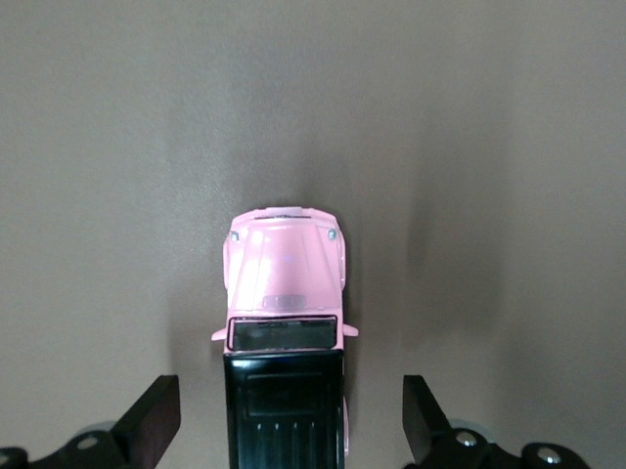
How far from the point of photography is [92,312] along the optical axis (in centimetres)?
17.5

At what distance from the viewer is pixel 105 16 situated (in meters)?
0.17

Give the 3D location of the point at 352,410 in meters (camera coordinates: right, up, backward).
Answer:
(0.018, -0.085, -0.185)

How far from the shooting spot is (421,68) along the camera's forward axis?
17.3 cm

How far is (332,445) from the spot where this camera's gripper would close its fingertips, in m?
0.03

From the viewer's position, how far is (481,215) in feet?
0.59

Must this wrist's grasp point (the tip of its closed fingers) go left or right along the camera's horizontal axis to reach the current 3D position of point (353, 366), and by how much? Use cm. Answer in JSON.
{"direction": "right", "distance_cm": 2.9}

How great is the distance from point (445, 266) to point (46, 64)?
0.20m

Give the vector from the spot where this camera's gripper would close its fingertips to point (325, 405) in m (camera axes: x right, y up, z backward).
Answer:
(0.014, 0.002, 0.028)

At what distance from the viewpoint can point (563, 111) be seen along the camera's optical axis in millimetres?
177

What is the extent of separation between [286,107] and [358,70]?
0.121 feet

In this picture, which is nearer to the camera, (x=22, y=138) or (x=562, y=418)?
(x=22, y=138)

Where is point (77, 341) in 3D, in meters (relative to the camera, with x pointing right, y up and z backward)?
(-0.112, -0.048, -0.176)

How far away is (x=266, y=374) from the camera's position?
135 mm

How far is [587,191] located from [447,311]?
0.09 metres

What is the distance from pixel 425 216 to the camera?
17.9 centimetres

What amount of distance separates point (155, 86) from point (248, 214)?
0.238 feet

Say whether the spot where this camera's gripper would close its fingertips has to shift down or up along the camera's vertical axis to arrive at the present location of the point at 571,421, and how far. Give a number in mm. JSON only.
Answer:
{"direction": "down", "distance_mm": 31}

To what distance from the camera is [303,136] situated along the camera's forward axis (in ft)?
0.57

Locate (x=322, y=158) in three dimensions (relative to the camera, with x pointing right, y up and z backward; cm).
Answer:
(0.3, 3.7, -17.5)

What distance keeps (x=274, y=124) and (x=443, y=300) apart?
115 millimetres

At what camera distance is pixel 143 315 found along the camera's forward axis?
177 millimetres

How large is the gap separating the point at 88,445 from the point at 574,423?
21.6cm

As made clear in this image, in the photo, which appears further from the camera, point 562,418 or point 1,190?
point 562,418
